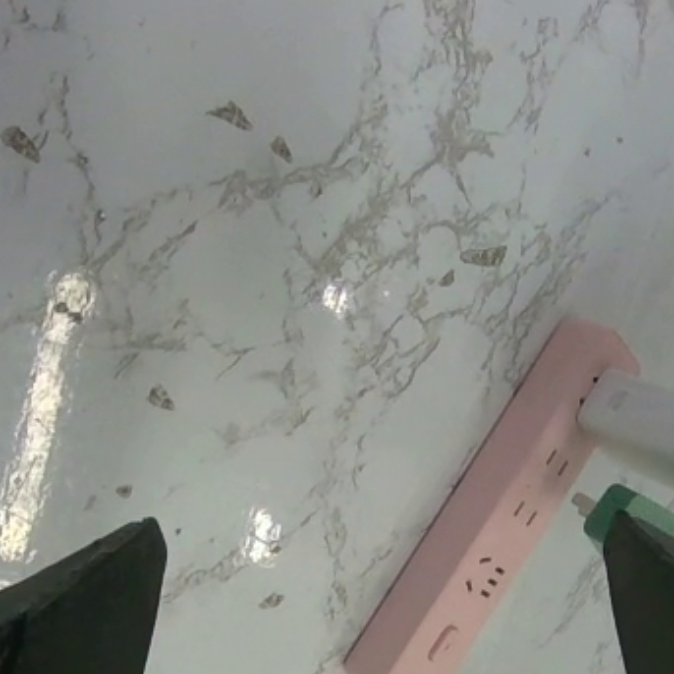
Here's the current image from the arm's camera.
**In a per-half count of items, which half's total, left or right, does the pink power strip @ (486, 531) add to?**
right

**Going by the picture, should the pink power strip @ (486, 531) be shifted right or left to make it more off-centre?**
right

